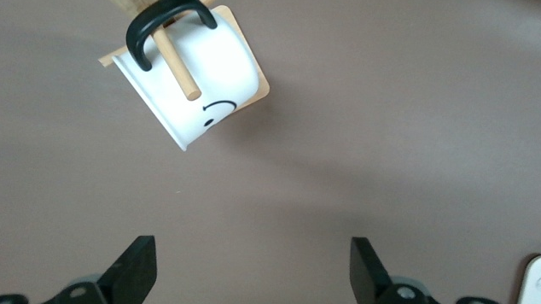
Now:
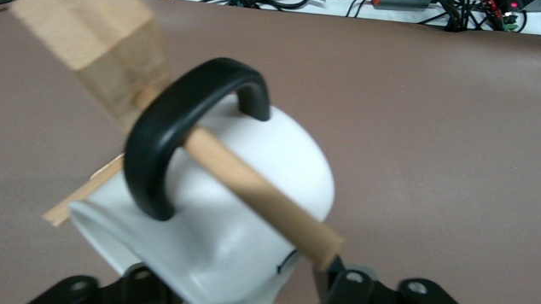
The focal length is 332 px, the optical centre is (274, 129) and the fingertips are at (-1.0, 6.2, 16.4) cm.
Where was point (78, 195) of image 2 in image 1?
[116, 53]
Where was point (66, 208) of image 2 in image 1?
[110, 58]
